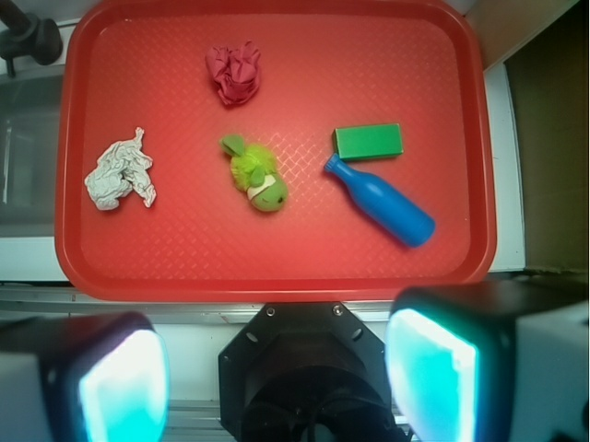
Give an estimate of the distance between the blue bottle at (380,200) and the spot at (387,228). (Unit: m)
About 0.029 metres, straight-line.
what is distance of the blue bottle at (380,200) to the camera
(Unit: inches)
It's 10.2 inches away.
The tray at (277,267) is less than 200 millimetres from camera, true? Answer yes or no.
No.
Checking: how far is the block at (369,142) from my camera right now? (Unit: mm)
Roughly 272 millimetres from the viewpoint.
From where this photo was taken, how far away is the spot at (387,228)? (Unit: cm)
I'd say 27.0 centimetres.
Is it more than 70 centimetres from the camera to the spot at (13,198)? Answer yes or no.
No.
